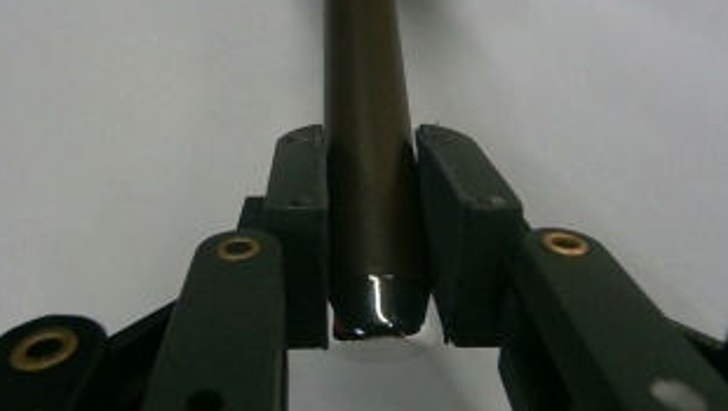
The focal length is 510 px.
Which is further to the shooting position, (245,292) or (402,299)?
(402,299)

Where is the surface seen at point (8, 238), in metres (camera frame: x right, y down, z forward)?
(-0.115, 0.011, 0.159)

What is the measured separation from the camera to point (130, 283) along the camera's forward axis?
5.71 inches

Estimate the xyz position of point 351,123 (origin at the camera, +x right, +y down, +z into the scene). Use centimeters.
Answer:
(-0.3, -1.6, 9.7)

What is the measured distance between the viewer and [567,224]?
0.445 feet

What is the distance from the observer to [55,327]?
2.31 inches

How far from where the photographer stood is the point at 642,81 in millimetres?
151

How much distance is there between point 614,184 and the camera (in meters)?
0.138

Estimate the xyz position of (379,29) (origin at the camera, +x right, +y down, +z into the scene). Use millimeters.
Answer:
(3, -39, 113)

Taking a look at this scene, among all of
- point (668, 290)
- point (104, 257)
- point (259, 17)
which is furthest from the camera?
point (259, 17)

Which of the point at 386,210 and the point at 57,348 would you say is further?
the point at 386,210

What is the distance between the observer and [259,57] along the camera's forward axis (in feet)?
0.575

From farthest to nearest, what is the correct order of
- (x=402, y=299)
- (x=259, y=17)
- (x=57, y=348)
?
1. (x=259, y=17)
2. (x=402, y=299)
3. (x=57, y=348)

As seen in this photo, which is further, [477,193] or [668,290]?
[668,290]

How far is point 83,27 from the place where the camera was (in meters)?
0.197

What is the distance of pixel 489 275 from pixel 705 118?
0.346 ft

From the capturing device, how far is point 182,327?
55 mm

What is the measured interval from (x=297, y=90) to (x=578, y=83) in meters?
0.087

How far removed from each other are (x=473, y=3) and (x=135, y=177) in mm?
127

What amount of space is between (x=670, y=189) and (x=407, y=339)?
9.3 centimetres

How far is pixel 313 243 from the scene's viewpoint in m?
0.074

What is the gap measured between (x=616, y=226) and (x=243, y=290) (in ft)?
0.348
